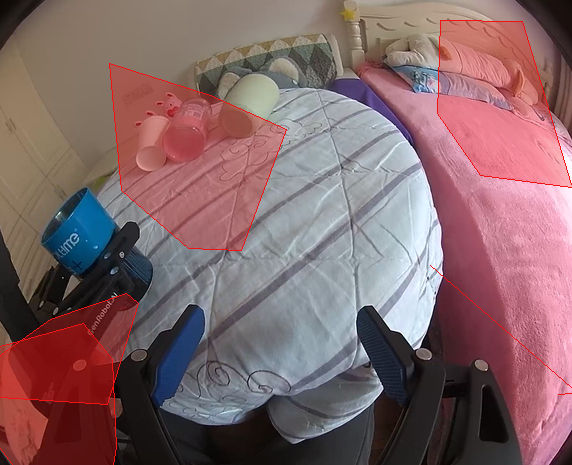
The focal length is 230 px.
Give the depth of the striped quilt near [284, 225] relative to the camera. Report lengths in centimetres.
~19.9 centimeters
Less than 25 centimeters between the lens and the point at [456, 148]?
nope
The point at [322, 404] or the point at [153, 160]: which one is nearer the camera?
the point at [322, 404]
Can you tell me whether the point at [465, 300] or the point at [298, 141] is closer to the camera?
the point at [298, 141]
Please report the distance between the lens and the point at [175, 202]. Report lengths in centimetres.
~26.2 centimeters
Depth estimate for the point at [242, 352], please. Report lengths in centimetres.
~14.1 centimeters
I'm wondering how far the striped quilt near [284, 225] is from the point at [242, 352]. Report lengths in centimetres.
~10.9 centimeters
